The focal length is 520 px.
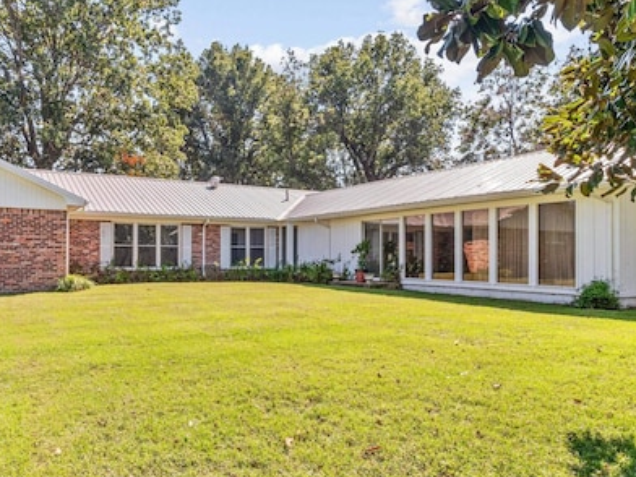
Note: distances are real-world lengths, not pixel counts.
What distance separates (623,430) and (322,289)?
38.0 ft

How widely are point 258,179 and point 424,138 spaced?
453 inches

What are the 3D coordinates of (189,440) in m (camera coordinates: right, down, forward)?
(-0.91, 1.42, 3.53)

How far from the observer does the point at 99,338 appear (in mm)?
6739

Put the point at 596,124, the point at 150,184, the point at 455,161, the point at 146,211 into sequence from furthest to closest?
the point at 455,161 → the point at 150,184 → the point at 146,211 → the point at 596,124

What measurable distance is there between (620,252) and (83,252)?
1475 cm

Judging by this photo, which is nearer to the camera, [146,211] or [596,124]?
[596,124]

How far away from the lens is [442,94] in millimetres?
36667

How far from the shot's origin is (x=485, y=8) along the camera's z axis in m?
2.51

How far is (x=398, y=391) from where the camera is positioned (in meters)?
4.74

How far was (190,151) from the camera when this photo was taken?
35767mm

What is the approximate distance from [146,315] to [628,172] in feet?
24.6

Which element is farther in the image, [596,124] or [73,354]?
[73,354]

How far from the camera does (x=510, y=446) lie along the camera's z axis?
3.68 metres

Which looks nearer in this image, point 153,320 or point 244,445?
point 244,445

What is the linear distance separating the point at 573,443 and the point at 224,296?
9.97 meters

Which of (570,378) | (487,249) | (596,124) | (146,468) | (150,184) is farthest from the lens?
(150,184)

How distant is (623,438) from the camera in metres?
3.90

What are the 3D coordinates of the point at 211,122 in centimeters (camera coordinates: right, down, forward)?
(-765, -827, 3612)

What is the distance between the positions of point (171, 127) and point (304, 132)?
1006 cm

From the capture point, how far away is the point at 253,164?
36675 millimetres

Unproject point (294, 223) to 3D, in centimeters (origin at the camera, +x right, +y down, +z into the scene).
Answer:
(-104, -62, 2104)

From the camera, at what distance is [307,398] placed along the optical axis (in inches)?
177
